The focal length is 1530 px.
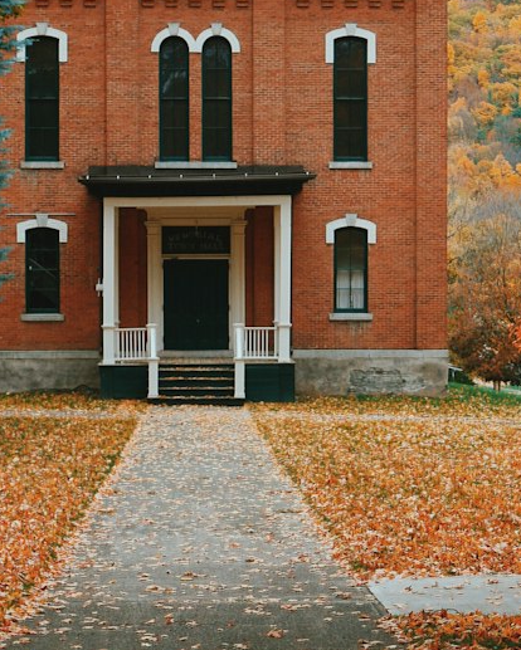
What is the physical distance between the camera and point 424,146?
1353 inches

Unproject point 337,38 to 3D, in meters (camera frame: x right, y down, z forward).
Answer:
(1.76, -6.46, 34.27)

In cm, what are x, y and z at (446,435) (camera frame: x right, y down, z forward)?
(303, 179, 2558)

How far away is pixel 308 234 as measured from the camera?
34353mm

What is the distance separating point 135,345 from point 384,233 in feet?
20.1

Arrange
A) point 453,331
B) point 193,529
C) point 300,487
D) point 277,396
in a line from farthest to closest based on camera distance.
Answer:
point 453,331, point 277,396, point 300,487, point 193,529

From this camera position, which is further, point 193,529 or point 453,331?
point 453,331

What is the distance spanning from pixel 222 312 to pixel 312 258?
7.77 feet

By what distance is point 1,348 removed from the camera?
34.3 meters

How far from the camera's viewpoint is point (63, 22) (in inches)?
1331

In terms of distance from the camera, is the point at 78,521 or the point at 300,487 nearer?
the point at 78,521

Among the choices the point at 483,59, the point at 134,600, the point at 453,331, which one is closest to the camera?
the point at 134,600

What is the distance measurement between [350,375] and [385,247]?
296 centimetres

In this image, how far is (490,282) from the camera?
45939mm

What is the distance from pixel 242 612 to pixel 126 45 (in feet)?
79.8

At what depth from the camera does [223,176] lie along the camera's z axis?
32.7m

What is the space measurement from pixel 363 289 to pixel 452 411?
4.60 meters

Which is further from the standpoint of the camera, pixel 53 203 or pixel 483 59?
pixel 483 59

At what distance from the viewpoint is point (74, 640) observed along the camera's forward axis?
33.3 feet

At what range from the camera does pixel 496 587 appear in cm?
1189

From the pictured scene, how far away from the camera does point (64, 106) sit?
33.9m

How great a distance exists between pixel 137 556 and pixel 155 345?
19032 millimetres

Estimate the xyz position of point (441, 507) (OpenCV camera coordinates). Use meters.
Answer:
(1.89, 1.90, 16.51)
